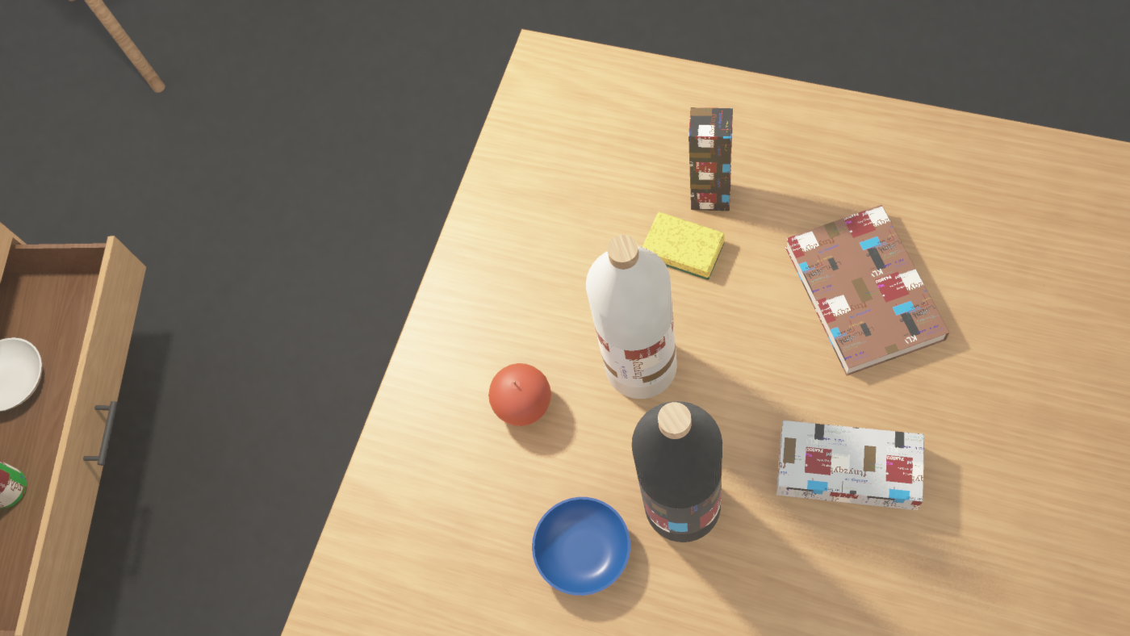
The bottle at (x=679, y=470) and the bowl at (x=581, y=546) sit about 28 centimeters from each other.
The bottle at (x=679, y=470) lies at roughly 106 centimeters from the camera.
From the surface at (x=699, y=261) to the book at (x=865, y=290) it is 20 centimeters.
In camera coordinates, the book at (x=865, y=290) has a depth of 136 centimeters.
